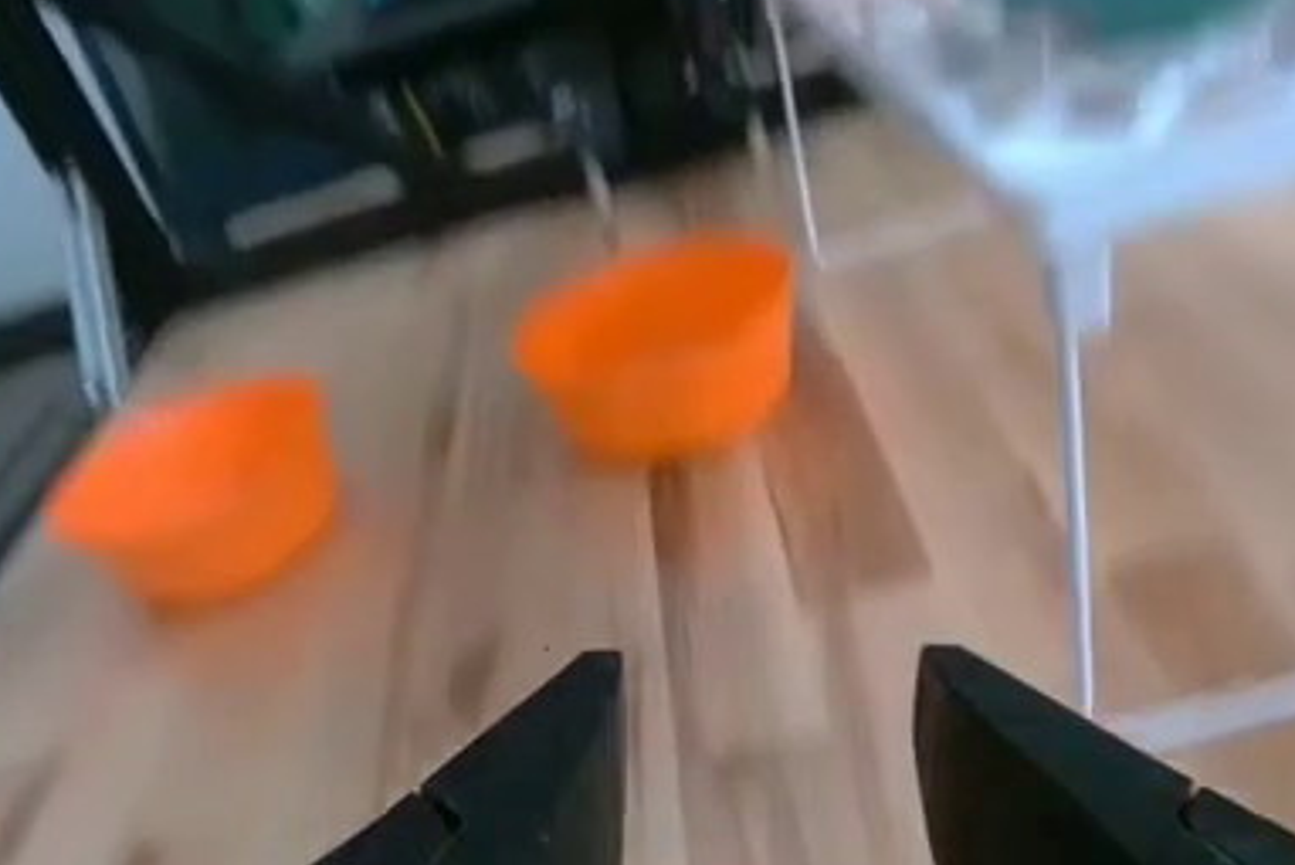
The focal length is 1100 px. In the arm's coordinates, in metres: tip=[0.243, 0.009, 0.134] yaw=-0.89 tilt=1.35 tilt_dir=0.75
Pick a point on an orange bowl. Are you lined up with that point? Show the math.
Orange bowl: pixel (706, 293)
Where the gripper would land if lowered vertically: below the picture
Gap right in the picture ≈ -0.034 m
Gap up in the picture ≈ 0.379 m
Picture right, in the arm's axes = (cos(yaw), sin(yaw)) = (cos(-0.89), sin(-0.89)) = (0.629, -0.777)
Picture up, in the arm's axes = (-sin(yaw), cos(yaw)) = (0.777, 0.629)
Move = gap right × picture right + gap up × picture up = -0.034 × (0.629, -0.777) + 0.379 × (0.777, 0.629) = (0.273, 0.265) m
Target = tip + move = (0.243, 0.009) + (0.273, 0.265) = (0.516, 0.274) m
Length of the move = √(0.273² + 0.265²) = 0.380 m
Lined up (within 0.02 m)? 0.380 ≥ 0.02, so no
